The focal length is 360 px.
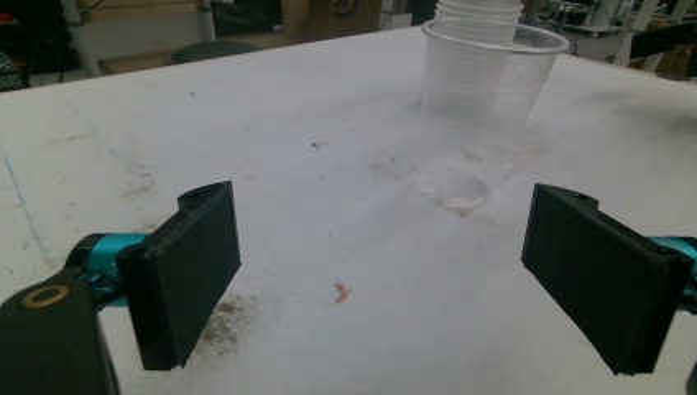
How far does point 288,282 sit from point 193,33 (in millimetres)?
1522

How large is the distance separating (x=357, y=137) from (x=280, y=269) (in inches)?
6.52

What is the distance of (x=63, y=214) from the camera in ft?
0.650

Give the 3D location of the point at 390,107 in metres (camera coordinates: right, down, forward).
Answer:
(0.045, -0.092, 0.369)

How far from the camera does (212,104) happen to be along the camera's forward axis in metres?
0.340

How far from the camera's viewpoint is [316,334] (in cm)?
14.1

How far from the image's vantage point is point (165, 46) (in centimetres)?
138.5

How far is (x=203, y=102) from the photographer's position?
1.116ft

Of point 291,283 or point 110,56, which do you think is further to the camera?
point 110,56

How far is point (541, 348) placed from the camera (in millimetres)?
141

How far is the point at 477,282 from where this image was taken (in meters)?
0.170

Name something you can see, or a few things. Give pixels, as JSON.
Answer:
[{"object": "clear cup", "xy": [477, 106]}]

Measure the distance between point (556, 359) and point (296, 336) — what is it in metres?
0.102

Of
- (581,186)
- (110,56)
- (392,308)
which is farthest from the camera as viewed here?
(110,56)

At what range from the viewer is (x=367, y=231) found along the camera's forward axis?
198 millimetres

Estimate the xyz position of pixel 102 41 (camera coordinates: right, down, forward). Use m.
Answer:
(-0.907, -0.574, 1.310)

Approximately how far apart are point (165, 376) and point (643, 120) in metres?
0.474

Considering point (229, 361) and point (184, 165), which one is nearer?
point (229, 361)
